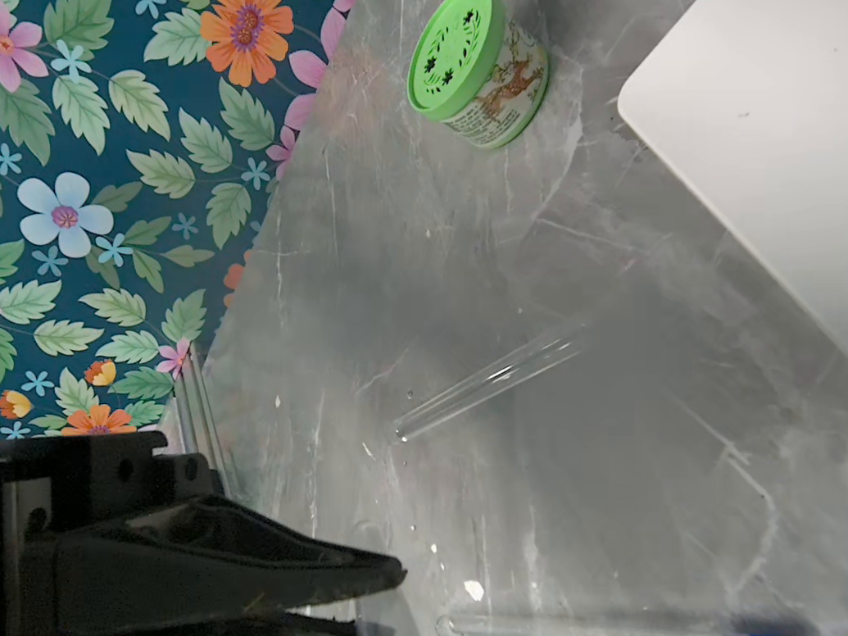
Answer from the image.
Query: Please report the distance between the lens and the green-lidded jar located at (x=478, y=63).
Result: About 11.1 in
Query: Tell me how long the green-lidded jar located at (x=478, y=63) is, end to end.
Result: About 3.1 in
